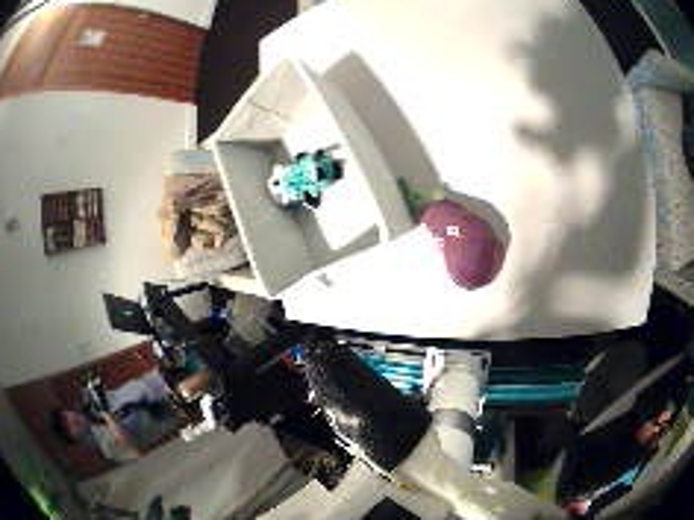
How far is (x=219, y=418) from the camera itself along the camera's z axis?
718 millimetres

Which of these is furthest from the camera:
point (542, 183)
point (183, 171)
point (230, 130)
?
point (183, 171)

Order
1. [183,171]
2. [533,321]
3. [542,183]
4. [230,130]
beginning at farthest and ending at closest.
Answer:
[183,171] > [230,130] > [533,321] > [542,183]

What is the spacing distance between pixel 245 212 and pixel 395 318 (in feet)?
1.12

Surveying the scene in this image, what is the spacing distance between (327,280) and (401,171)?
0.737 ft

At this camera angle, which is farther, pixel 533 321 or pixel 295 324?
pixel 295 324

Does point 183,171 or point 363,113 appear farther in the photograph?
point 183,171

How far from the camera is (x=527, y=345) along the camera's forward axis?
345 millimetres

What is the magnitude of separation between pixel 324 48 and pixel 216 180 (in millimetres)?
805

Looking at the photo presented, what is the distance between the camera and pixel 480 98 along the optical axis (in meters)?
0.27

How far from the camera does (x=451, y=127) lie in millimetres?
302

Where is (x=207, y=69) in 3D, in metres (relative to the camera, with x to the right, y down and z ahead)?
(-1.720, -2.289, 1.788)

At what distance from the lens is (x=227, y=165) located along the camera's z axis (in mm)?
359

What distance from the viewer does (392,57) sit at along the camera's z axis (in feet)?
1.02

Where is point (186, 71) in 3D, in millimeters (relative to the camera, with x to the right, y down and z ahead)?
(-1985, -2259, 1709)

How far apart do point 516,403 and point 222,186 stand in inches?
51.70

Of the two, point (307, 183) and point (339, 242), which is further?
point (339, 242)

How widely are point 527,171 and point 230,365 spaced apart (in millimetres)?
1058

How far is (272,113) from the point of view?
1.161 ft

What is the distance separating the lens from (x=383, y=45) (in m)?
0.31

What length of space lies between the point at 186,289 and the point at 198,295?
124.5 cm

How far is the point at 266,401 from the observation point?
1088 mm

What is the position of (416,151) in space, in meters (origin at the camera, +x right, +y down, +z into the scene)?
(0.118, -0.183, 0.339)
